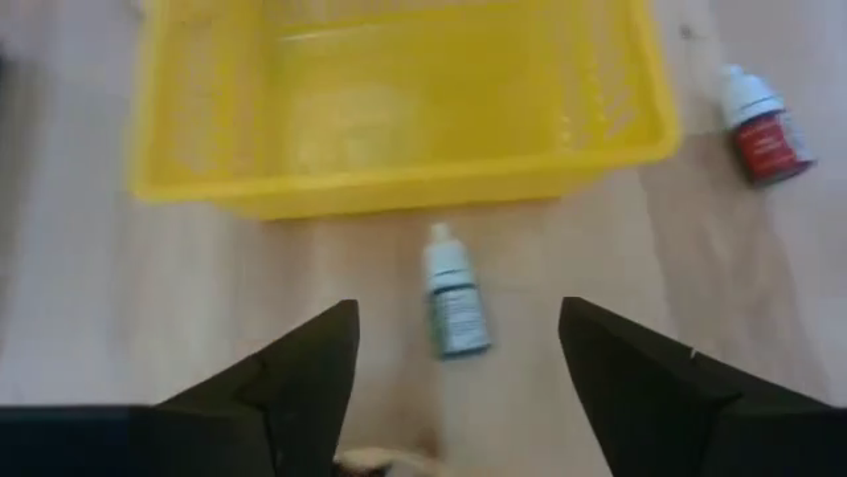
**In the gripper frame, how far must I translate up or down so I'm aligned with the red label at column 765, row 130, in mm?**
The red label at column 765, row 130 is 41 mm up.

**Does the red label at column 765, row 130 lie left or right of the jaws?**
From what I can see, right.

**Is the small dropper bottle at column 455, row 294 at a distance of less than 20 mm from the tips of the gripper fingers?**
No.

**How far ahead along the tool axis is the red label at column 765, row 130 from the TCP, in mm?**
The red label at column 765, row 130: 64 mm.

